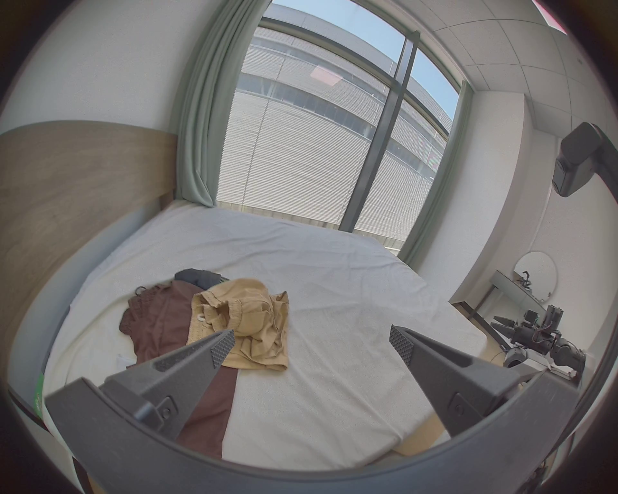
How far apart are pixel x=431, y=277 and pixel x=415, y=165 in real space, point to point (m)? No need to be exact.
1.4 metres

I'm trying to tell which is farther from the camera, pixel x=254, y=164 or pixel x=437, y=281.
pixel x=437, y=281

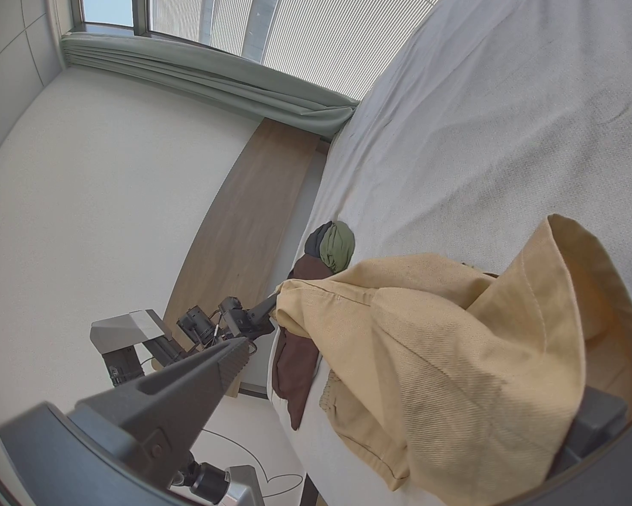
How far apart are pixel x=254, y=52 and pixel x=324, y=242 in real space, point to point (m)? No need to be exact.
1.2 metres

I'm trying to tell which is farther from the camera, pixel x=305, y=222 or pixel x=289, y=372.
pixel x=305, y=222

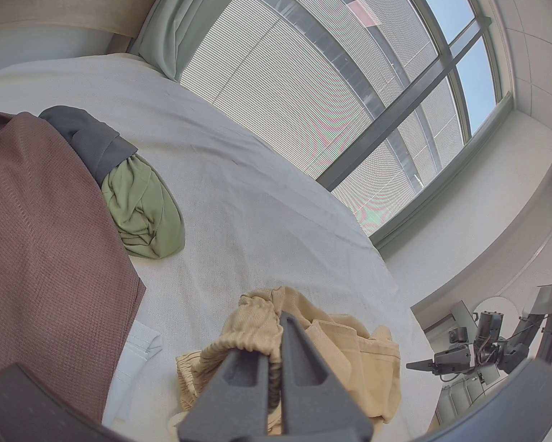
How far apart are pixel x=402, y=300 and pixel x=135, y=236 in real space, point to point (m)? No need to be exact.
1.2 metres

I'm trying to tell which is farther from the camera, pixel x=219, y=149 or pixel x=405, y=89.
pixel x=405, y=89

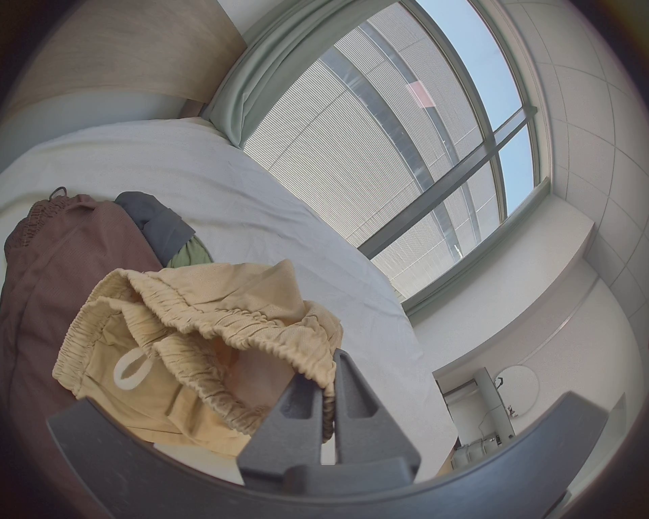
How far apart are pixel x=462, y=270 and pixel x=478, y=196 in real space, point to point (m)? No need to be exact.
0.8 metres

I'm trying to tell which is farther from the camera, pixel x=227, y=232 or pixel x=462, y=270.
pixel x=462, y=270

